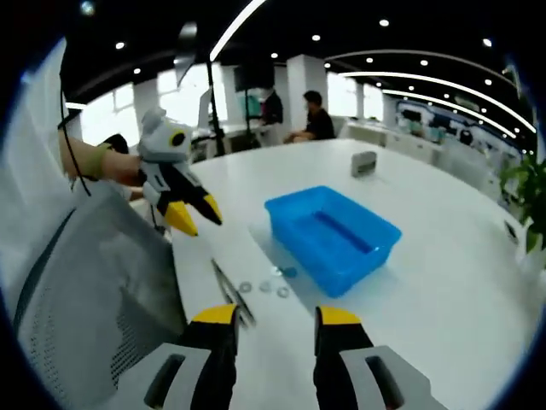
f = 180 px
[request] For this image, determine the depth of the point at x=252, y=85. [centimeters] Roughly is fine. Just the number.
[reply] 151
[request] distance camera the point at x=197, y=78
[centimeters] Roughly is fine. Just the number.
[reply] 275
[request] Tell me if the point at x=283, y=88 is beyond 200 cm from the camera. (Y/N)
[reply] Y
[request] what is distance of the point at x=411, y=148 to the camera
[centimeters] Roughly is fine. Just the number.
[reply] 173
